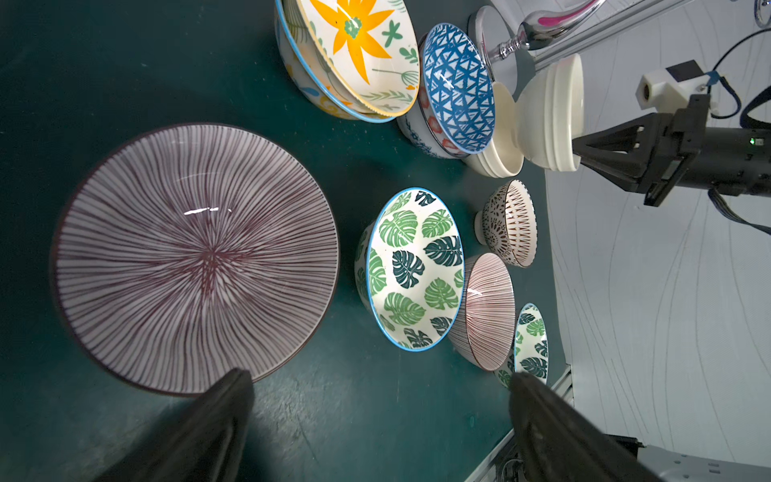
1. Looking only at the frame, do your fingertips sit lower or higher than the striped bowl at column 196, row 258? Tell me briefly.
The fingertips are lower in the frame.
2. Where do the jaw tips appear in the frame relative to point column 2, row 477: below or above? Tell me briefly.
The jaw tips appear above point column 2, row 477 in the frame.
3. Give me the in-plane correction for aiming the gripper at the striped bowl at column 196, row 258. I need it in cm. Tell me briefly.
10.2 centimeters left and 1.0 centimeters up.
